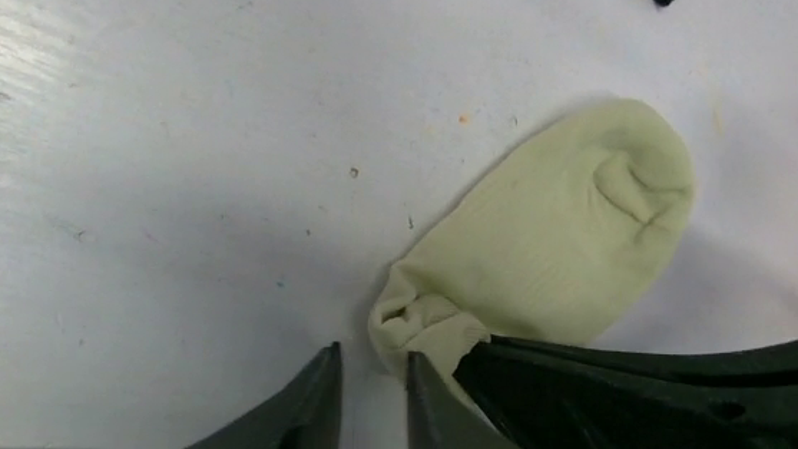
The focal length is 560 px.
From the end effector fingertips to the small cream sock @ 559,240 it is 9.5 cm.
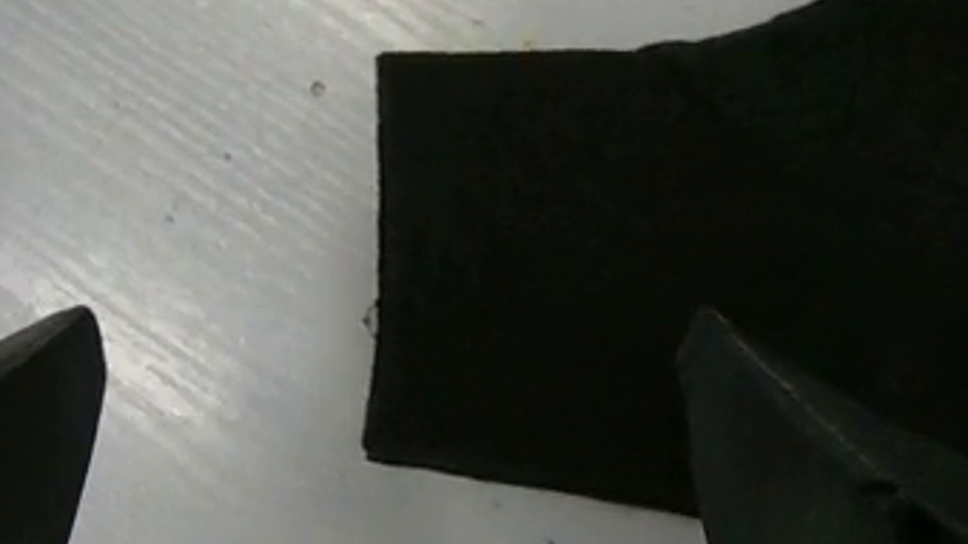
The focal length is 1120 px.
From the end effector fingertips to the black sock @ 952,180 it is 12.6 cm.
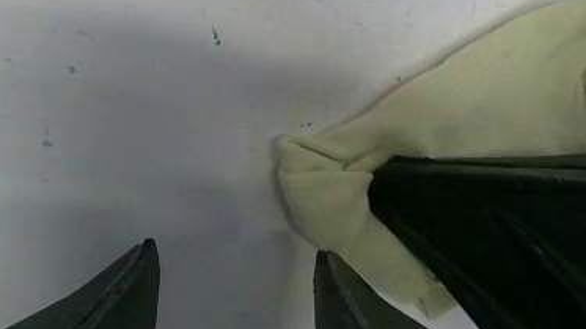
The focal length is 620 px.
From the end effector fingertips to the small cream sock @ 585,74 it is 13.7 cm.
